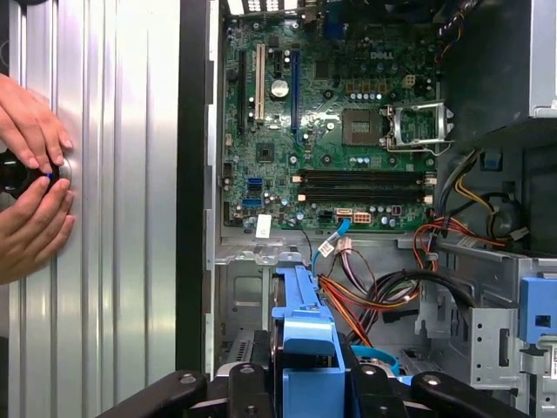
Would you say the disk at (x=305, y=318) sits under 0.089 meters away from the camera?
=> nope
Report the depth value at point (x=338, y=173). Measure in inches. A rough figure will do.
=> The camera is separated from point (x=338, y=173) by 15 inches.
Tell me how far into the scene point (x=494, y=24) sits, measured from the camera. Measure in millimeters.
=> The distance from the camera to point (x=494, y=24) is 295 millimeters.
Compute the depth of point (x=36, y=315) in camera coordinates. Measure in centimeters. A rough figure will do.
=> The z-distance from the camera to point (x=36, y=315) is 42 centimeters.
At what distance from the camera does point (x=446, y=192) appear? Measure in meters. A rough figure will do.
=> Point (x=446, y=192) lies at roughly 0.38 meters from the camera.
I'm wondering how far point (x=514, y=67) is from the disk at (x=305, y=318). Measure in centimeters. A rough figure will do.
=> As the crow flies, the disk at (x=305, y=318) to point (x=514, y=67) is 27 centimeters.
